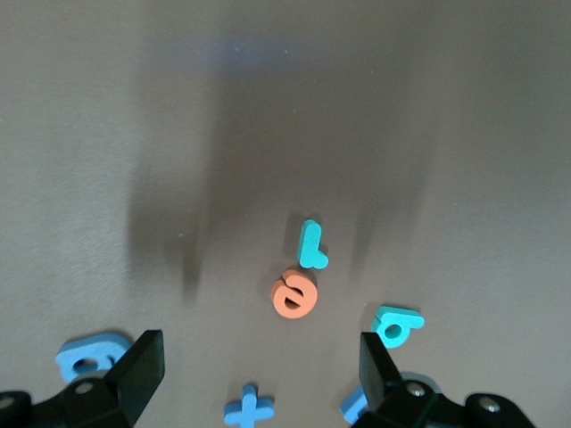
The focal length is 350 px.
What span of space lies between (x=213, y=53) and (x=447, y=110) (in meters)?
0.131

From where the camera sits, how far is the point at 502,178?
8.49 inches

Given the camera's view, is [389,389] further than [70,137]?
No

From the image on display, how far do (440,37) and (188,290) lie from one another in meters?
0.193

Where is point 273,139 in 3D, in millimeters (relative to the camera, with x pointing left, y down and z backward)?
(7, -39, -177)

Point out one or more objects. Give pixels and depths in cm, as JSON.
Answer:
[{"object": "blue plus", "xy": [248, 408], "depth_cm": 20.5}]

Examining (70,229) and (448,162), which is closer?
(70,229)

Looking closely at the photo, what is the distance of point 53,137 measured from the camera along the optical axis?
0.155 meters

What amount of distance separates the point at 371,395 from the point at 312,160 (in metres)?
0.113

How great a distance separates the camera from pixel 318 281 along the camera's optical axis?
204 millimetres

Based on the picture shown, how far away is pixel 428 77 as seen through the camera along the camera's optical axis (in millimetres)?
188

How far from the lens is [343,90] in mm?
180

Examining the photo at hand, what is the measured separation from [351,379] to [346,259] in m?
0.086

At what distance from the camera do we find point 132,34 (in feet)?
0.500

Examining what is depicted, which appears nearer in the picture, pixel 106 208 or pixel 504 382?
pixel 106 208

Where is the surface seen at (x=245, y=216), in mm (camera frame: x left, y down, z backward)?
(22, 0, -184)

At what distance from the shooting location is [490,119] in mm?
203

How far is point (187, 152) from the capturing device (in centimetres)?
17.0
